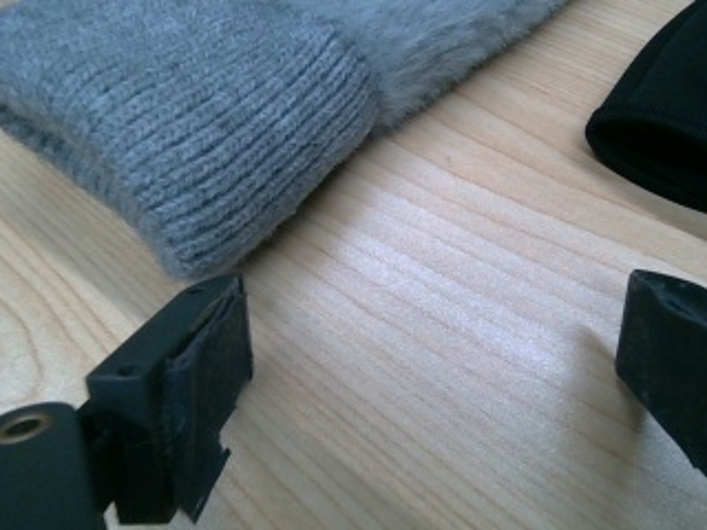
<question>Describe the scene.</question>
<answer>A grey knitted item with a ribbed section and a fuzzy section lies on a pale wooden surface. Part of a black item is visible at the upper right. Two dark gripper fingers are spread apart in the foreground.</answer>
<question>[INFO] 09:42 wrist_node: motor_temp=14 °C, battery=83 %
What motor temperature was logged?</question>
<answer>The logged motor temperature was 14 °C.</answer>
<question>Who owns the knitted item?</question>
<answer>I can't tell who owns it from the photo.</answer>
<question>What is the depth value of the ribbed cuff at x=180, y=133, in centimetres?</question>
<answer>I'd say 9.7 centimetres.</answer>
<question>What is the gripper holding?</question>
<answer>The gripper isn't holding anything; its fingers are open.</answer>
